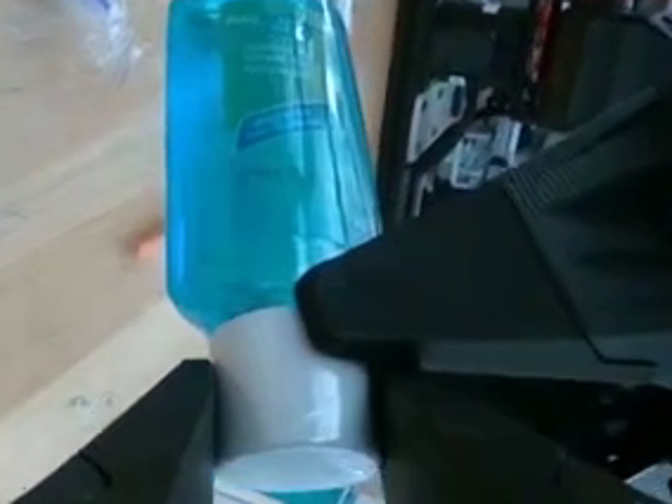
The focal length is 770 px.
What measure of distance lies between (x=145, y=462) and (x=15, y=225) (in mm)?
154

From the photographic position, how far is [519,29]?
52.5 cm

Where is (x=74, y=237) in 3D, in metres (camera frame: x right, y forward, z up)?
(-0.083, 0.233, 0.005)

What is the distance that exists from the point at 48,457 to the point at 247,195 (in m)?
0.172

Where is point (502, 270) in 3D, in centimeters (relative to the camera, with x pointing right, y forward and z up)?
(2.4, 11.7, -0.3)

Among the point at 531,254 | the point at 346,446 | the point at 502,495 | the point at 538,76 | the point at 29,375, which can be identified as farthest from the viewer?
the point at 538,76

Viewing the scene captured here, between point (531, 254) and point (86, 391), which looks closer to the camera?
point (531, 254)

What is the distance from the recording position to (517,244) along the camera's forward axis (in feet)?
0.396

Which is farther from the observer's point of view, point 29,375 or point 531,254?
point 29,375

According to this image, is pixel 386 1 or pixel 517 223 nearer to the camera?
pixel 517 223

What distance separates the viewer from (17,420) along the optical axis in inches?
8.75

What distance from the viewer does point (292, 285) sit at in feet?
0.354

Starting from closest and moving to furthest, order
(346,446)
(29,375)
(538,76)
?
(346,446) < (29,375) < (538,76)

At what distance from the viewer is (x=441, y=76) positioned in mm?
548

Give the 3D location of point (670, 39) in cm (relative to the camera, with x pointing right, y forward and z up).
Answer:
(18.9, 47.2, 12.2)

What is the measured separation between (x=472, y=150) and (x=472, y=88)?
1.91 inches

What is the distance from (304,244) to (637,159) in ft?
0.189

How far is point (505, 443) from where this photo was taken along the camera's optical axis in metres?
0.080

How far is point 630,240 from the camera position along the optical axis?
0.128m

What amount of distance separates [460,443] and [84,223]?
0.602 feet

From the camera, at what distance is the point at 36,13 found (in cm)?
19.5

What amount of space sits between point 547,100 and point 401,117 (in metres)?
0.098

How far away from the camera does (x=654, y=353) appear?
4.56 inches
